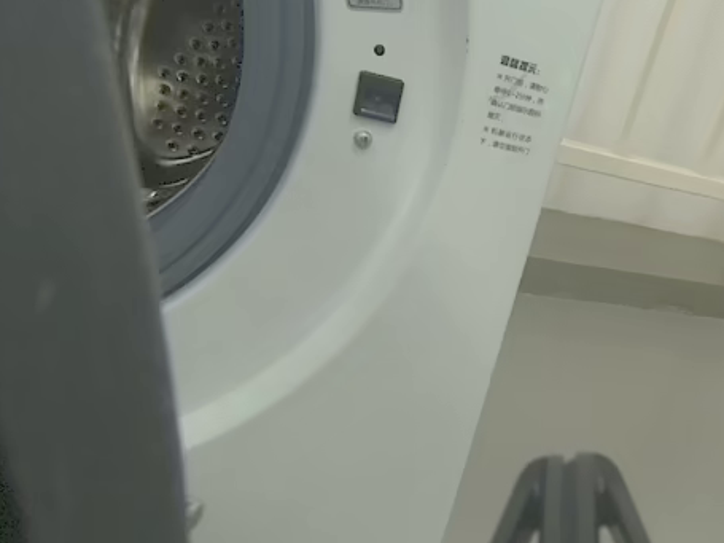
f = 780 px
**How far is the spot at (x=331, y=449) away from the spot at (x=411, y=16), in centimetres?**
About 24.5 cm

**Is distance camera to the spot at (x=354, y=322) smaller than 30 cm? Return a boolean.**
False

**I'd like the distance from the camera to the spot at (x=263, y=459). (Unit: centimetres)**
About 47.5 cm

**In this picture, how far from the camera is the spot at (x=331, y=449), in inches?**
About 18.9 in

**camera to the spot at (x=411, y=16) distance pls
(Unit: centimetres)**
About 38.9 cm

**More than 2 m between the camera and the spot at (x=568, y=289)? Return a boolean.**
False

